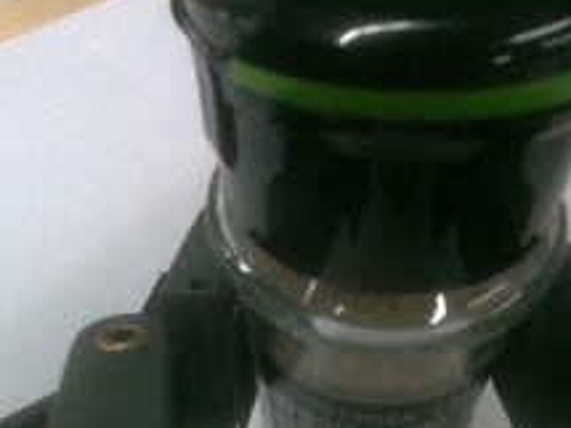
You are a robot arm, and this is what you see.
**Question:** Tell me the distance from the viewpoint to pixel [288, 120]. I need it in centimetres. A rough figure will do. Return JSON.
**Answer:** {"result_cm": 4}

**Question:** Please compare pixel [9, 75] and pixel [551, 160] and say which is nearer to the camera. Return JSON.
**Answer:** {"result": "pixel [551, 160]"}

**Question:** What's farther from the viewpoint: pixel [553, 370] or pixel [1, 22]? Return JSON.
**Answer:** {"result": "pixel [1, 22]"}

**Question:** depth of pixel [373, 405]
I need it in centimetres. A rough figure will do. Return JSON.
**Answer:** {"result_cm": 6}

